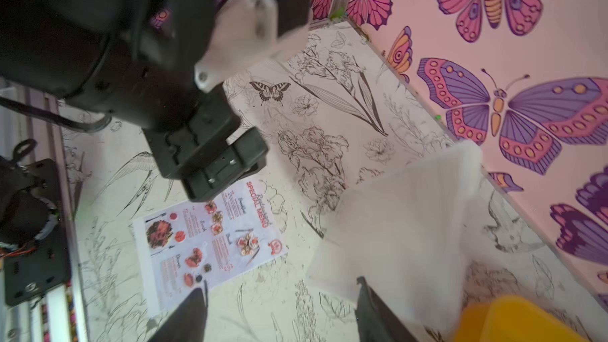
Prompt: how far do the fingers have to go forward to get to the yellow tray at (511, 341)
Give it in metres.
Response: about 0.134 metres

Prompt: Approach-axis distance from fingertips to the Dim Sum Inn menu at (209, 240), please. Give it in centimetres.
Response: about 21.2 centimetres

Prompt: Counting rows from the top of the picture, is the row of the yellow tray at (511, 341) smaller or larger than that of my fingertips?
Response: larger

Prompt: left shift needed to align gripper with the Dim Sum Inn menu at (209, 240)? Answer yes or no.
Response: yes

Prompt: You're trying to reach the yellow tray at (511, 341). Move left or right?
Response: right

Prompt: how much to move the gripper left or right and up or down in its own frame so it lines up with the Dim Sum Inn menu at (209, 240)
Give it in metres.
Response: left 0.115 metres / down 0.163 metres

